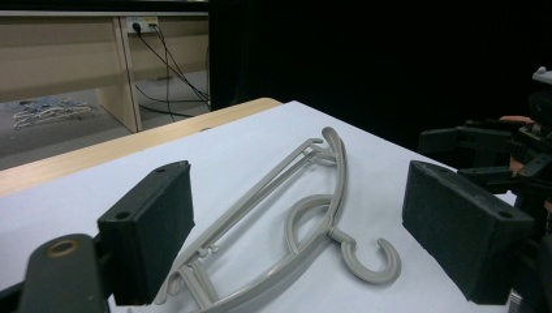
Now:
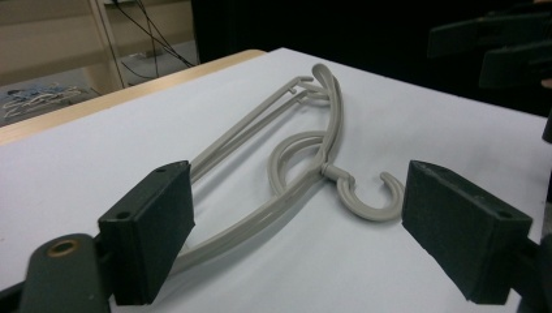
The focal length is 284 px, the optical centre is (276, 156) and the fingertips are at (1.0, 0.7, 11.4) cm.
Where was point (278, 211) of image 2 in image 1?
[291, 267]
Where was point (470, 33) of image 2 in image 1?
[452, 138]
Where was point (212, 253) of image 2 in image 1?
[234, 303]
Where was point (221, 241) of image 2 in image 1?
[243, 293]
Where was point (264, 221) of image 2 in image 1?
[280, 276]
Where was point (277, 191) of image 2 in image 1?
[292, 249]
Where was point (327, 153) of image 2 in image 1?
[333, 215]
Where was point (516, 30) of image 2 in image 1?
[489, 141]
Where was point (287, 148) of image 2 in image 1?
[300, 207]
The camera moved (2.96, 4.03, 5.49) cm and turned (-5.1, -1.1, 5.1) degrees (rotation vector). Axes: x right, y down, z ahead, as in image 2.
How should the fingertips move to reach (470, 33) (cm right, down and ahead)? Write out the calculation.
In image 1: (452, 138)
Lens distortion: small
Without the rotation = (452, 138) rotated by (5.1, 1.1, -5.1) degrees = (458, 96)
Parallax in y = 96 - 33 = 63 px
Pixels from centre = 96 - 156 = -60 px
Depth = (focal length × move down - pixels from centre × move ahead) / parallax = (284 × 4.03 - (-60) × 5.49) / 63 = (1144.52 - (-329.4)) / 63 = 1473.92 / 63 = 23.4 cm
Right of the camera ≈ 16.3 cm
Down from the camera ≈ -10.3 cm
Offset = (right, down, depth) - fingertips = (16.3, -10.3, 23.4) - (1.0, 0.7, 11.4) = (15.3, -11.0, 12.0) cm
Between the fingers? no
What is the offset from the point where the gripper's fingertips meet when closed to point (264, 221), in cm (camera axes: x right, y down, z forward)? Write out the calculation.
In image 1: (280, 276)
Lens distortion: small
Without the rotation = (280, 276) rotated by (5.1, 1.1, -5.1) degrees = (294, 246)
Parallax in x = 294 - 264 = 30 px
Pixels from centre = 294 - 276 = 18 px
Depth = (focal length × move right - pixels from centre × move ahead) / parallax = (284 × 2.96 - 18 × 5.49) / 30 = (840.64 - 98.82) / 30 = 741.82 / 30 = 24.7 cm
Right of the camera = (x - centre x) × depth / focal length = (264 - 276) × 24.7 / 284 = -1.0 cm
Down from the camera = (y - centre y) × depth / focal length = (221 - 156) × 24.7 / 284 = 5.7 cm
Offset = (right, down, depth) - fingertips = (-1.0, 5.7, 24.7) - (1.0, 0.7, 11.4) = (-2.0, 5.0, 13.3) cm
Between the fingers? no
